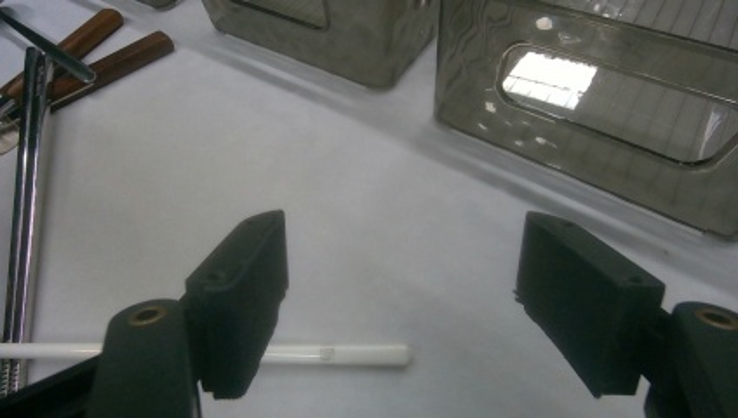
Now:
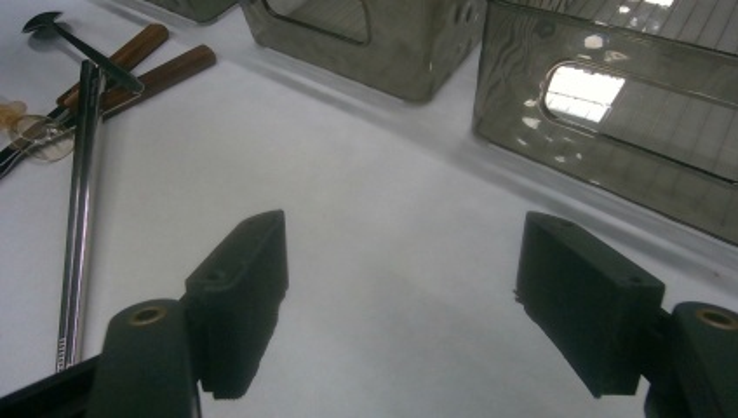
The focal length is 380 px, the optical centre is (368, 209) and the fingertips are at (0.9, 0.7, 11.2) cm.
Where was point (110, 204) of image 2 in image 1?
[59, 199]
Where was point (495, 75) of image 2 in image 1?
[454, 59]
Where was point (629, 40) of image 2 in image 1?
[578, 22]
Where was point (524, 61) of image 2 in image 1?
[480, 44]
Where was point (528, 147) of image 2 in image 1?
[488, 131]
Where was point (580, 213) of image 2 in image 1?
[540, 197]
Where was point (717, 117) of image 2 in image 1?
[670, 100]
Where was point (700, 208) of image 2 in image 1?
[652, 189]
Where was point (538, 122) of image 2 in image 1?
[497, 106]
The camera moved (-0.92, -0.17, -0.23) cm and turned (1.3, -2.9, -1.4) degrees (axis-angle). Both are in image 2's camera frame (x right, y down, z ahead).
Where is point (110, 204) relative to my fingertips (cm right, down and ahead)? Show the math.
Same point in image 1: (59, 199)
Lens distortion: small
Without the rotation = (59, 199) rotated by (-1.3, 2.9, 1.4) degrees = (90, 201)
Disparity in x = 90 − 110 = -20 px
Pixels from centre = 90 − 368 = -278 px
Depth = (focal length × move right − pixels from centre × move ahead) / disparity = (380 × (-0.92) − (-278) × (-0.23)) / (-20) = (-349.6 − 63.94) / (-20) = -413.54 / (-20) = 20.7 cm
Right of the camera ≈ -14.2 cm
Down from the camera ≈ -0.2 cm
Offset = (right, down, depth) − fingertips = (-14.2, -0.2, 20.7) − (0.9, 0.7, 11.2) = (-15.1, -0.9, 9.5) cm
Between the fingers? no
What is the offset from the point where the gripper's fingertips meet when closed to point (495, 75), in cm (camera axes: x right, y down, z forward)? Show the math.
Same point in image 1: (454, 59)
Lens distortion: small
Without the rotation = (454, 59) rotated by (-1.3, 2.9, 1.4) degrees = (477, 69)
Disparity in x = 477 − 495 = -18 px
Pixels from centre = 477 − 368 = 109 px
Depth = (focal length × move right − pixels from centre × move ahead) / disparity = (380 × (-0.92) − 109 × (-0.23)) / (-18) = (-349.6 − (-25.07)) / (-18) = -324.53 / (-18) = 18.0 cm
Right of the camera = (x − centre x) × depth / focal length = (495 − 368) × 18.0 / 380 = 6.0 cm
Down from the camera = (y − centre y) × depth / focal length = (75 − 209) × 18.0 / 380 = -6.3 cm
Offset = (right, down, depth) − fingertips = (6.0, -6.3, 18.0) − (0.9, 0.7, 11.2) = (5.1, -7.0, 6.8) cm
Between the fingers? no
